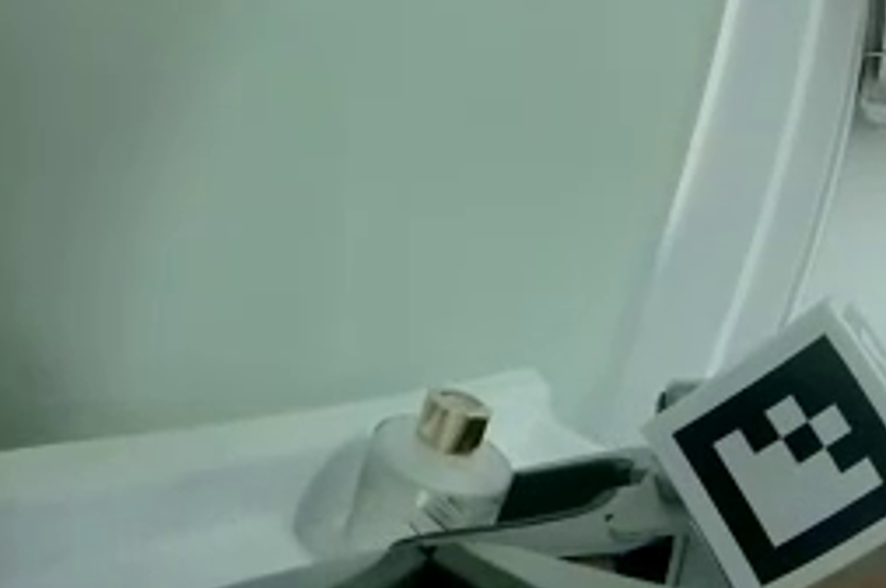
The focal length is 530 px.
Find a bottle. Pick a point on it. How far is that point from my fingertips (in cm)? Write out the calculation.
Where the fingertips would meet: at (448, 533), depth ~ 11.0 cm
Bottle: at (435, 470), depth ~ 21.9 cm
Ahead = object depth - fingertip depth = 21.9 - 11.0 = 10.9 cm
Right of the fingertips ~ 0.2 cm
Down from the fingertips ~ 2.4 cm
Straight-line distance = sqrt(ahead**2 + right**2 + down**2) = sqrt(10.9**2 + 0.2**2 + 2.4**2) = 11.2 cm
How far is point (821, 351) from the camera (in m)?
0.124
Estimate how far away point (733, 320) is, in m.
1.121
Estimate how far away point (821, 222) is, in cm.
238.1
